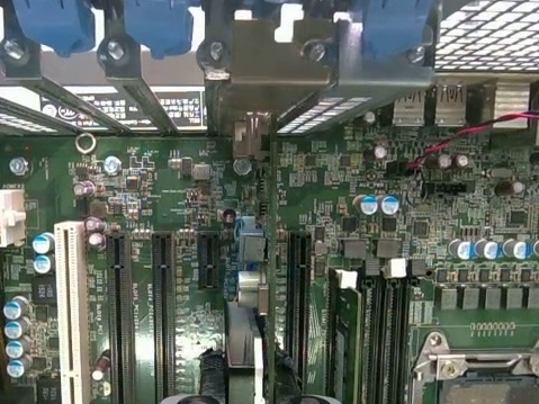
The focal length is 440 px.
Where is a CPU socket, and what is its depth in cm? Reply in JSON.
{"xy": [487, 384], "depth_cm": 21.2}
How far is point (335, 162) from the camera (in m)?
0.201
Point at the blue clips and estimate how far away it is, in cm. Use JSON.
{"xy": [158, 0], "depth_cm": 7.4}
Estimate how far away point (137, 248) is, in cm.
20.3
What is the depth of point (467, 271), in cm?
20.6
